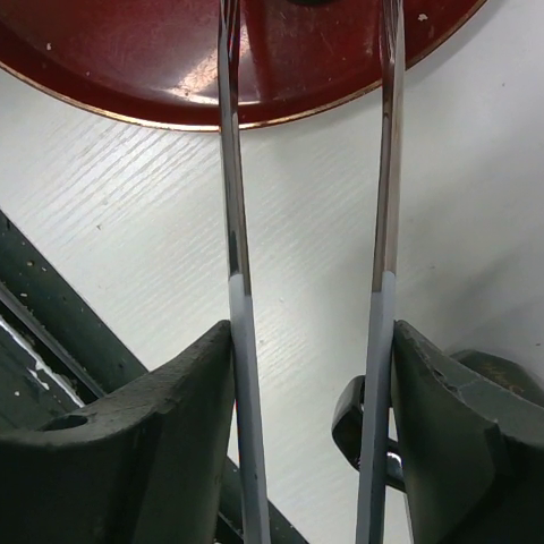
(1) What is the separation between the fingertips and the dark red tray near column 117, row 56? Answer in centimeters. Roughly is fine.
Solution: 16
